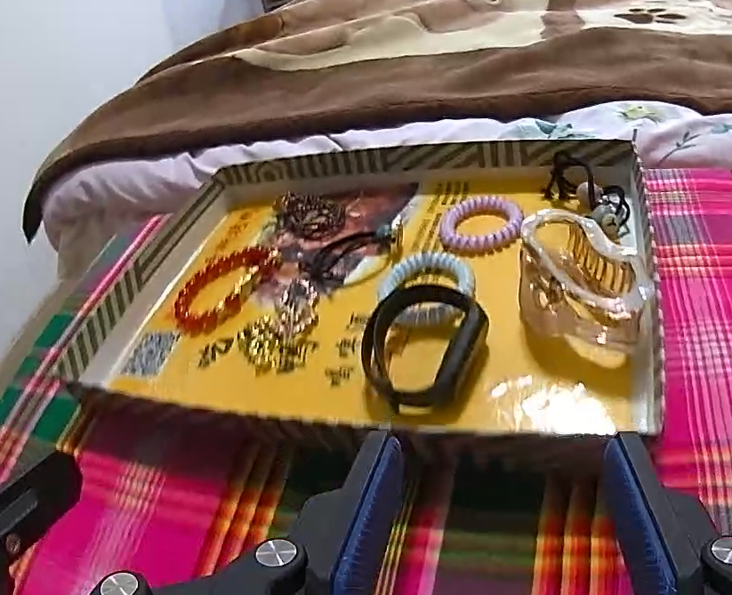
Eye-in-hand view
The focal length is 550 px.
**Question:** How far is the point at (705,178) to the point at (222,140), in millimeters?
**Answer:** Approximately 574 millimeters

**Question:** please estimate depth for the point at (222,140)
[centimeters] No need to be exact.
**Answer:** Approximately 69 centimeters

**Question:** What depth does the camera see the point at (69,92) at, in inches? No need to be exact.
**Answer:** Approximately 56 inches

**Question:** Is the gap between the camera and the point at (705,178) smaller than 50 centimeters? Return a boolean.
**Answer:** True

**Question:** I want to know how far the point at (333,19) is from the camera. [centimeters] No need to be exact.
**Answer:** Approximately 101 centimeters

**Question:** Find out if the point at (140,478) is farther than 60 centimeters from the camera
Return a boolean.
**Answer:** False

